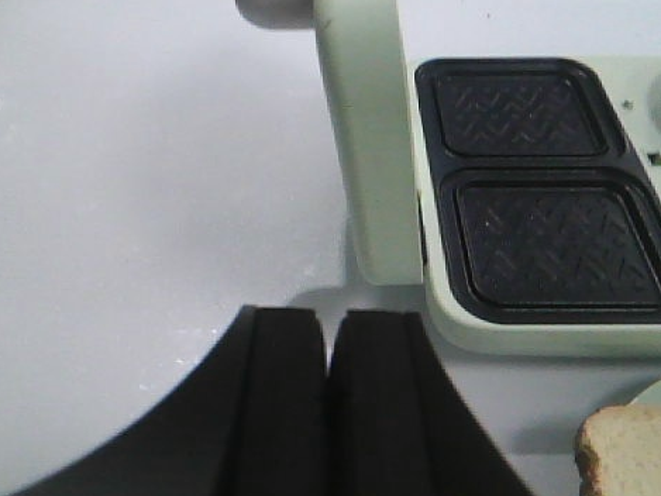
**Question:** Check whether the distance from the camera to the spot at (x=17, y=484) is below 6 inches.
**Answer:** No

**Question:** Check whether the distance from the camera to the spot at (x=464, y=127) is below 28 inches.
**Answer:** Yes

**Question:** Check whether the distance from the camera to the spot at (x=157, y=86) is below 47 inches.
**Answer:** Yes

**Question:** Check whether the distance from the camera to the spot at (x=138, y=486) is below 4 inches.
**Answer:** Yes

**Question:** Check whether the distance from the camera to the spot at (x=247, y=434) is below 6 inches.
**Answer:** Yes

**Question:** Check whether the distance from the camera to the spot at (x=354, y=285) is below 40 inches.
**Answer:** Yes

